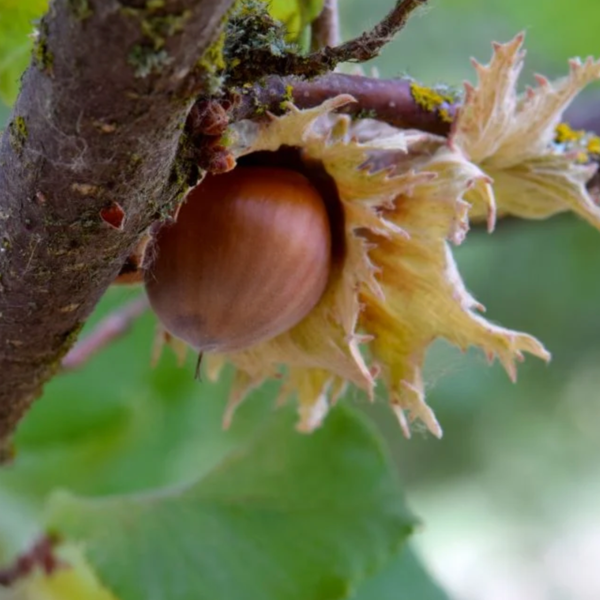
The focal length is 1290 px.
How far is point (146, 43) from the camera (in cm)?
8.7
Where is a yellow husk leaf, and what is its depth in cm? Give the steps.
Position in the image: (377, 268)
Endpoints: (370, 395), (387, 126)
Apparent size = √((387 − 370)² + (395 − 126)²) = 270 px
Physical size ≈ 2.7 cm
Depth = focal length × physical size / apparent size = 1290 × 2.7 / 270 = 12.9 cm
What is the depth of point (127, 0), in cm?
8.5
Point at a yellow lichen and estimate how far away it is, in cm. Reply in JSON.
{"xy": [430, 99], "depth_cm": 12.6}
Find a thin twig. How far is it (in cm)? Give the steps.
Position in the image: (330, 86)
Endpoints: (233, 91), (455, 109)
Apparent size = √((455 − 233)² + (109 − 91)²) = 223 px
Physical size ≈ 2.1 cm
Depth = focal length × physical size / apparent size = 1290 × 2.1 / 223 = 12.1 cm
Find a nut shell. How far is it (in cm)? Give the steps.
Position in the image: (242, 258)
Endpoints: (170, 330), (312, 187)
Apparent size = √((312 − 170)² + (330 − 187)²) = 202 px
Physical size ≈ 1.9 cm
Depth = focal length × physical size / apparent size = 1290 × 1.9 / 202 = 12.1 cm
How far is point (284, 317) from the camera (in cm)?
12.6
